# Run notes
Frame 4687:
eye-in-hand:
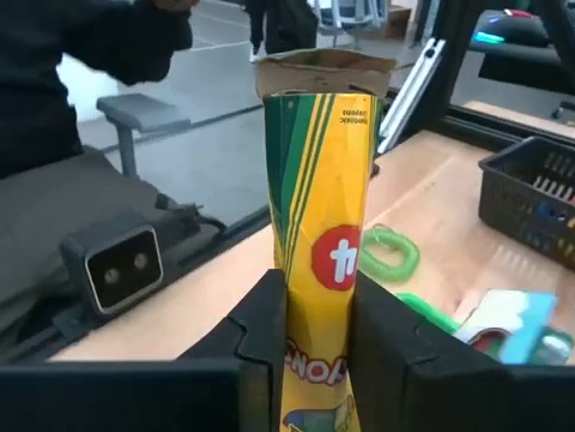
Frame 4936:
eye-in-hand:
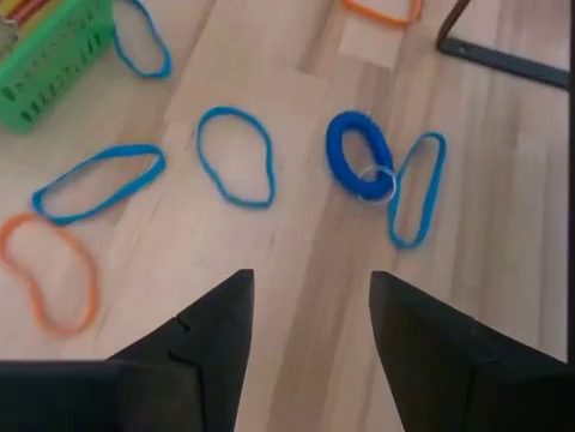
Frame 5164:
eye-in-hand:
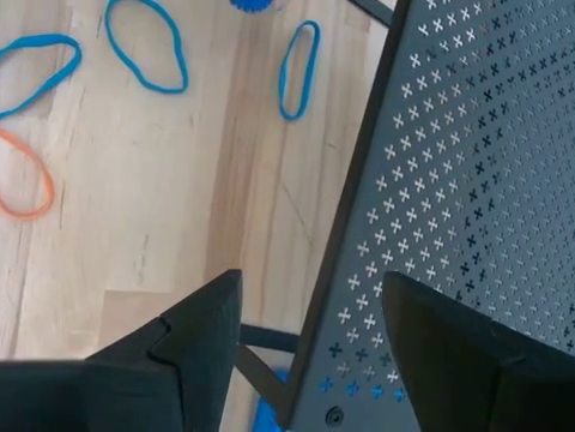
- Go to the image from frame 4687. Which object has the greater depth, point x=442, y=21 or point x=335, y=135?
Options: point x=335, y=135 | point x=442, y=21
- point x=442, y=21
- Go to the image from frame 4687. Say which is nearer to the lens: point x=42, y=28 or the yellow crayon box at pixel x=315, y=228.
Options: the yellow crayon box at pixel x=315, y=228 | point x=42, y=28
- the yellow crayon box at pixel x=315, y=228
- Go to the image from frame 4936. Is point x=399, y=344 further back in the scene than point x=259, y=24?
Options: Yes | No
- No
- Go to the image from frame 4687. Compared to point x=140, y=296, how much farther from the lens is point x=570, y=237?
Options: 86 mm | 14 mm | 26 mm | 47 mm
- 47 mm
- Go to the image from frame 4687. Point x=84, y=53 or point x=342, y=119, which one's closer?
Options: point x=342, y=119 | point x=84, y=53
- point x=342, y=119
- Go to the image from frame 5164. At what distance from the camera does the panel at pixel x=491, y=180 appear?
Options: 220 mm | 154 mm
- 220 mm
